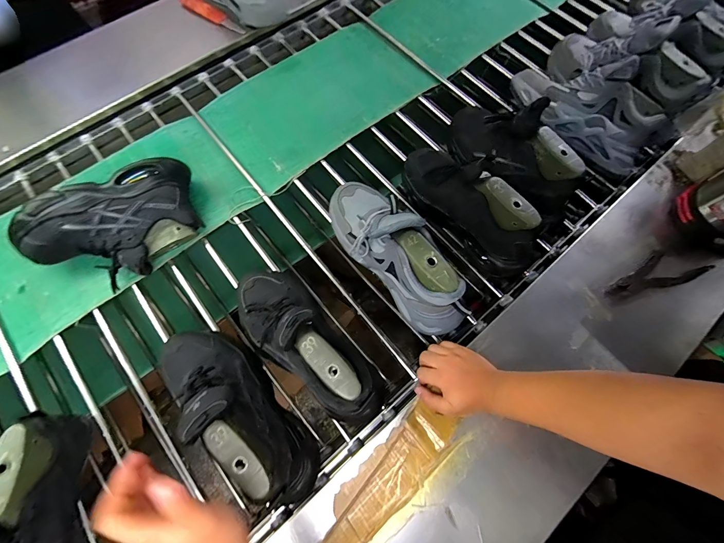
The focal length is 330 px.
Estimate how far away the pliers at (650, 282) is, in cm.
55.2
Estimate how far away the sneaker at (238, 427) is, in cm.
42.9
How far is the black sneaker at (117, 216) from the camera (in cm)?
55.3
